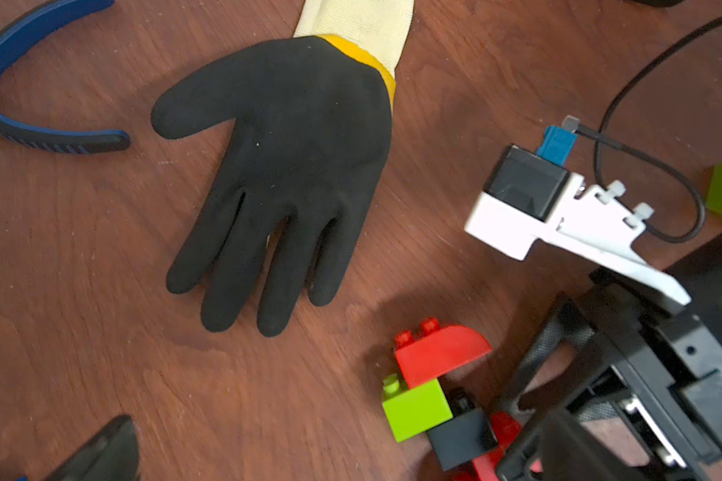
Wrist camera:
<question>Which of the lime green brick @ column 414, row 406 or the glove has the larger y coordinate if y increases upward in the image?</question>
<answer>the glove</answer>
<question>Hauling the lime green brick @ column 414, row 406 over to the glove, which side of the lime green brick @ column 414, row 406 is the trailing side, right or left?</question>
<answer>right</answer>
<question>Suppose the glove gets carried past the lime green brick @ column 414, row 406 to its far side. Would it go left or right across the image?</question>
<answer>right</answer>
